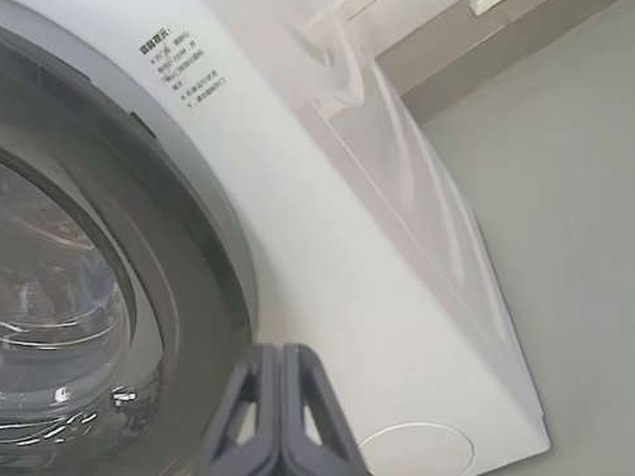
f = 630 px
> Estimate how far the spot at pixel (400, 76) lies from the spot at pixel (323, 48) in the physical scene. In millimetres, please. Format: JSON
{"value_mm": 658}
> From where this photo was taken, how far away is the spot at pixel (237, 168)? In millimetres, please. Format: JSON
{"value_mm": 405}
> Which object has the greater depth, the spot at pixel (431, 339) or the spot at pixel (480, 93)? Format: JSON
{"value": "spot at pixel (480, 93)"}
